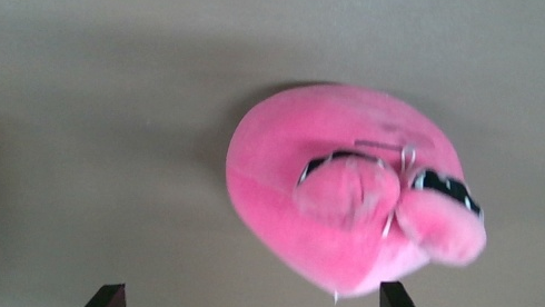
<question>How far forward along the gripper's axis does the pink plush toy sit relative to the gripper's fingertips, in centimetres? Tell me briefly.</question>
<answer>About 6.7 cm.</answer>
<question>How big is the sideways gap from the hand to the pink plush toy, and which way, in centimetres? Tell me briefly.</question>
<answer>About 7.8 cm right.</answer>
